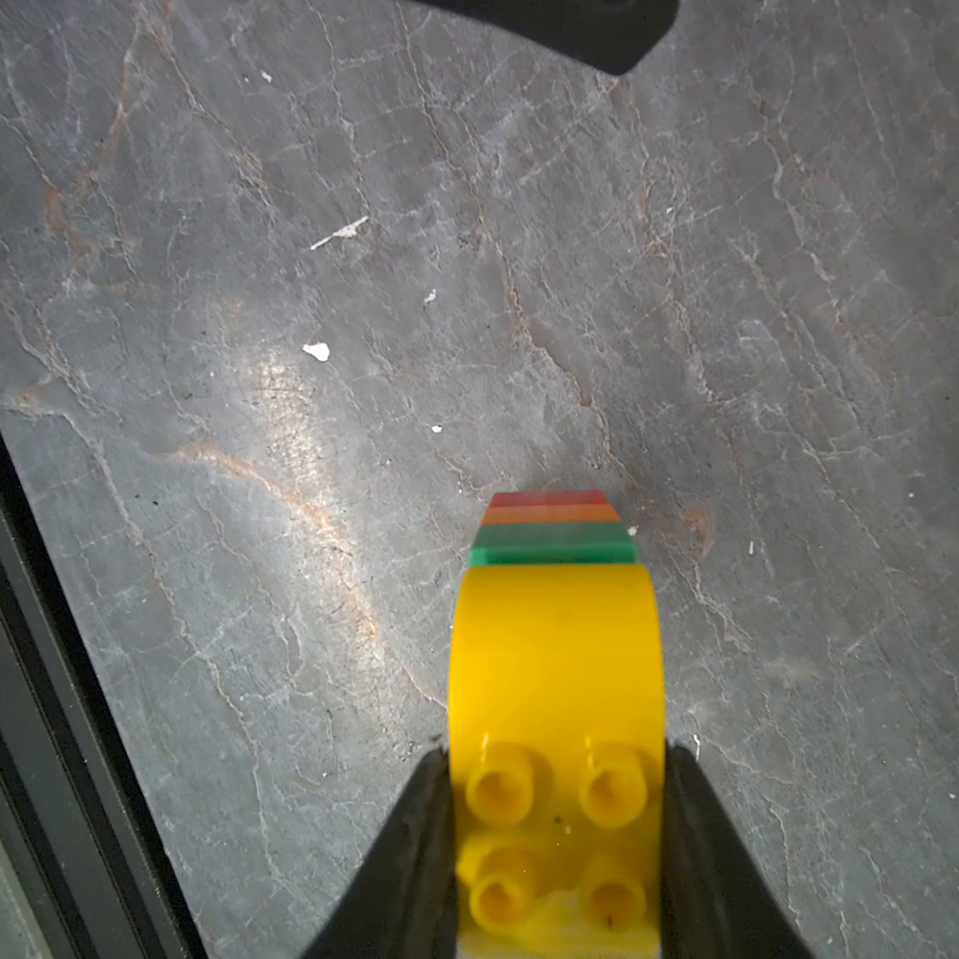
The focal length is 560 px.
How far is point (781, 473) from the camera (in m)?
0.236
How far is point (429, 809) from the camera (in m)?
0.077
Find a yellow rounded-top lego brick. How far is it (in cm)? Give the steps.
Pixel: (558, 685)
Opposite edges: (450, 761), (662, 761)
Size in the image = 662 - 450 = 212 px
True size: about 3.1 cm
Distance from the camera = focal length * true size / size in the image = 560 * 3.1 / 212 = 8.2 cm
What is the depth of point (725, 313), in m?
0.228
